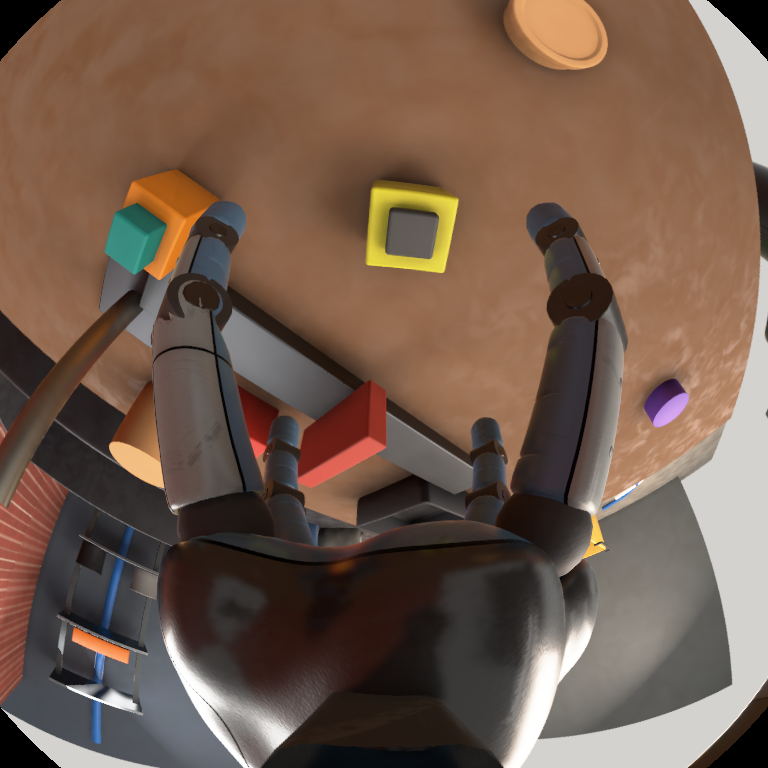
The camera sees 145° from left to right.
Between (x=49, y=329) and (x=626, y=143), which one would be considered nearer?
(x=626, y=143)

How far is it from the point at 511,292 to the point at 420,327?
7.9 cm

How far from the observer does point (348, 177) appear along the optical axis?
159 mm

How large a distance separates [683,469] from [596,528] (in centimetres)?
193.7

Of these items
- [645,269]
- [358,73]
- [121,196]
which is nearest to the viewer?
[358,73]

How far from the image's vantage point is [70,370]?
126 mm

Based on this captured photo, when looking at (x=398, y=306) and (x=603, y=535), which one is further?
(x=603, y=535)

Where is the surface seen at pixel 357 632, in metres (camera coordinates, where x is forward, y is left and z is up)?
(0.023, 0.003, -0.025)

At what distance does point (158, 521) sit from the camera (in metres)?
0.841

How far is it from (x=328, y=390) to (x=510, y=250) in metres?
0.186

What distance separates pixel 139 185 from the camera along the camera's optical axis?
0.106 meters

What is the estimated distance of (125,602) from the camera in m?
1.512

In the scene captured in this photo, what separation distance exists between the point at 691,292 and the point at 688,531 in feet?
14.248

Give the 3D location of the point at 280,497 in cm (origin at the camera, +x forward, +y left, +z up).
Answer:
(12.1, 4.5, -5.0)

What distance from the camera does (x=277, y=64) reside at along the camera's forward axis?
3.93 inches

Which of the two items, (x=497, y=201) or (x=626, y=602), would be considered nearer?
(x=497, y=201)

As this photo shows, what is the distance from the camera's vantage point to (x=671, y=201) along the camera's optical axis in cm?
13.7

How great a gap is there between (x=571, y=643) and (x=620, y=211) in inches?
10.40

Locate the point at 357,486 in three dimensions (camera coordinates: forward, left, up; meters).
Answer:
(0.426, 0.039, -0.150)

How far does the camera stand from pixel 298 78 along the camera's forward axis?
0.109 m

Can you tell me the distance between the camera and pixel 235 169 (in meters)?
0.148

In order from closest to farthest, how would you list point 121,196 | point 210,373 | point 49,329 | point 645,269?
point 210,373 → point 121,196 → point 645,269 → point 49,329

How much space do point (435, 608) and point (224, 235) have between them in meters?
0.102
